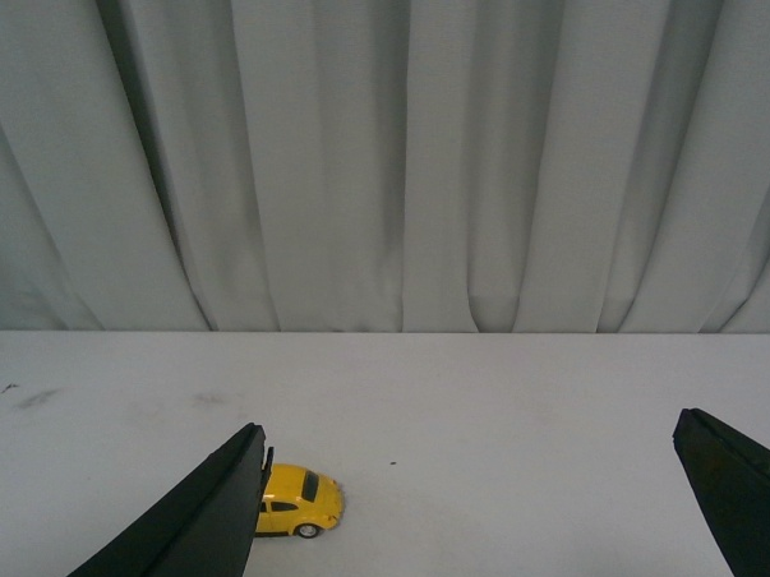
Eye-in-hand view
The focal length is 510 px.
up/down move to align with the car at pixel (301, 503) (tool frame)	218 mm down
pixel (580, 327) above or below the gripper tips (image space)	above
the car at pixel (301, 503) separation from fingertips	282 mm
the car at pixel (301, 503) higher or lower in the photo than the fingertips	lower
